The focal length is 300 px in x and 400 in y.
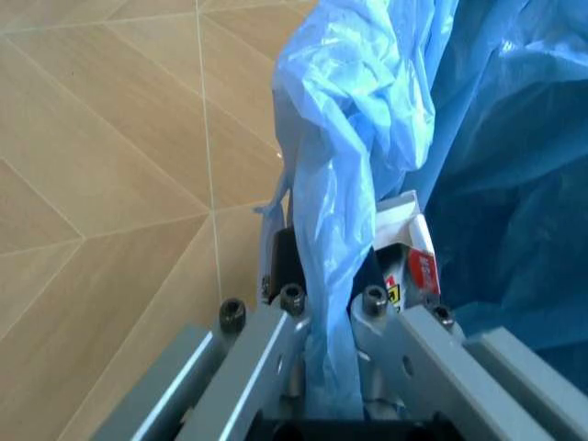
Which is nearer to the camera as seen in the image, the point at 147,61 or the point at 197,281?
the point at 197,281

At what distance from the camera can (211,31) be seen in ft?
2.138

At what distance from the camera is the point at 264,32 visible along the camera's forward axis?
0.661 metres

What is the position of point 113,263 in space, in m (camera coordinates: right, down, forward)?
(-0.280, 0.047, 0.462)

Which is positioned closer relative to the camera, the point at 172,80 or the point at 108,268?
the point at 108,268

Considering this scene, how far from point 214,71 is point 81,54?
0.901 ft

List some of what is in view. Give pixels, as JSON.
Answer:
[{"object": "crinkled light-blue bag", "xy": [358, 138]}]

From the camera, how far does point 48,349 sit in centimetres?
41.4

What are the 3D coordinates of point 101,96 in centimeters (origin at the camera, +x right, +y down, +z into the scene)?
(-37.1, -18.5, 57.2)

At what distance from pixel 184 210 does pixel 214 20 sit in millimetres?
365

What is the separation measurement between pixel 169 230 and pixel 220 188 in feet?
0.326

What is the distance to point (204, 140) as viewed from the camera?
552 millimetres

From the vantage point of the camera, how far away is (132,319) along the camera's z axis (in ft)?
1.429

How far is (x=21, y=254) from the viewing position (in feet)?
1.500

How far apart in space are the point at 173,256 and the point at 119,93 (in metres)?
0.294

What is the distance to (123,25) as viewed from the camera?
64.1 cm

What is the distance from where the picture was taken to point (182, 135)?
1.812ft
